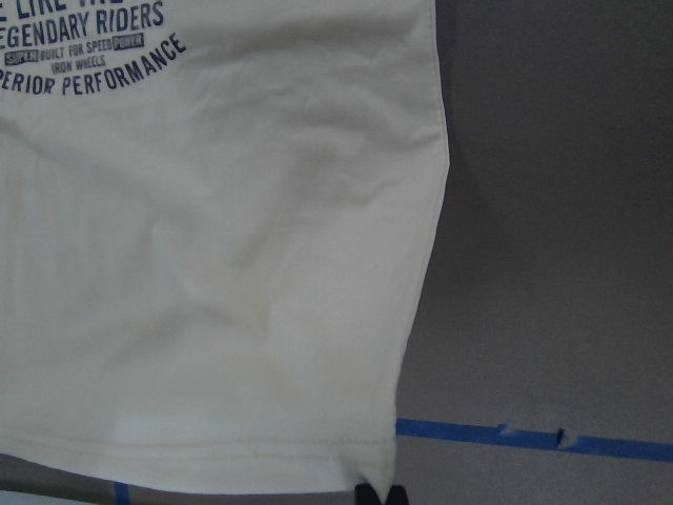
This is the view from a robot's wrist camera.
### Please determine whether pixel column 604, row 244 is closer to the camera than pixel column 35, row 199. Write 1 for yes and 0 for no.
1

### Measure how far pixel column 268, row 243 and pixel column 162, row 299 are from each other. Answer in m.
0.07

### What's the 3D distance pixel column 139, row 21 to pixel column 188, row 45? Answer in m.
0.03

### What distance is there between pixel column 224, row 21 and pixel column 35, row 199? Answer in m.
0.15

### Find the distance between pixel column 162, row 299 and the camera. Answer in m.
0.27

